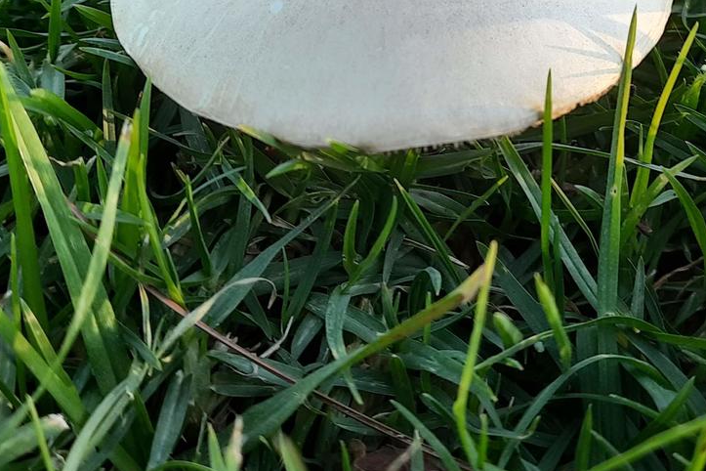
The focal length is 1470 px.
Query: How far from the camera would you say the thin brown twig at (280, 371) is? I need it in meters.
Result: 0.19
